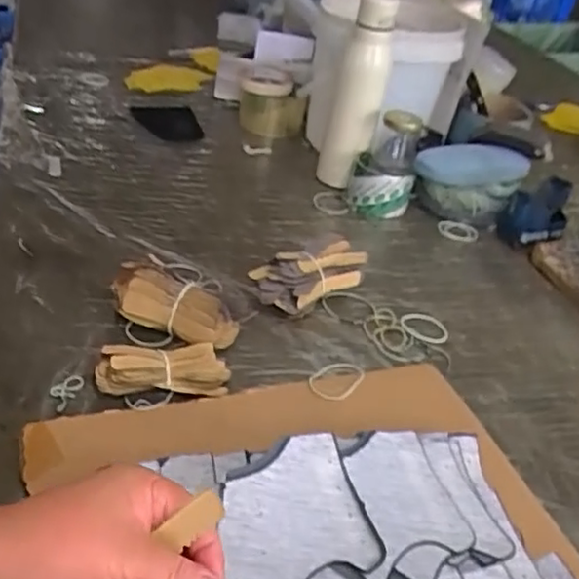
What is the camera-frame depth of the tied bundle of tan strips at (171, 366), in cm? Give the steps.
Opposite edges: (94, 371), (231, 371)
True size across the view ≈ 11.5 cm
Size in the image = 231 - 94 = 137 px
Focal length ≈ 650 px
Distance from the camera = focal length · true size / size in the image = 650 · 11.5 / 137 = 54.6 cm
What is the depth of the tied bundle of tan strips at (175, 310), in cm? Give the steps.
Opposite edges: (113, 280), (236, 338)
True size across the view ≈ 12.5 cm
Size in the image = √((236 - 113)² + (338 - 280)²) = 136 px
Distance from the camera = focal length · true size / size in the image = 650 · 12.5 / 136 = 59.7 cm
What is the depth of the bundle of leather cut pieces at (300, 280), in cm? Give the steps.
Opposite edges: (262, 303), (363, 251)
True size across the view ≈ 11.8 cm
Size in the image = √((363 - 262)² + (303 - 251)²) = 114 px
Distance from the camera = focal length · true size / size in the image = 650 · 11.8 / 114 = 67.3 cm
